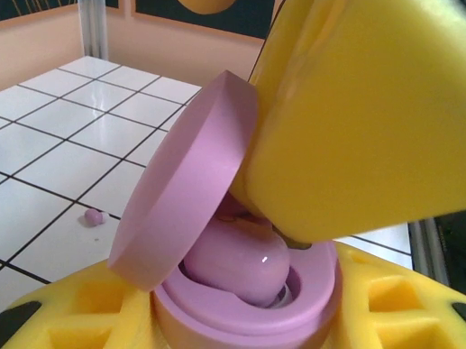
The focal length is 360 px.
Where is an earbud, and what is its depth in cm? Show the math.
Location: (240, 258)
Edges: (226, 291), (254, 222)
Apparent span = √((254 - 226)² + (291 - 222)²) = 74 px
Real span ≈ 1.3 cm
Depth = focal length × real span / apparent span = 360 × 1.3 / 74 = 6.3 cm
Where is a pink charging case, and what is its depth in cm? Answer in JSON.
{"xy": [179, 191], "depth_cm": 5.0}
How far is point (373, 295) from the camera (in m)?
0.066
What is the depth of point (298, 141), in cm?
4.9
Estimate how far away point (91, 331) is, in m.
0.056
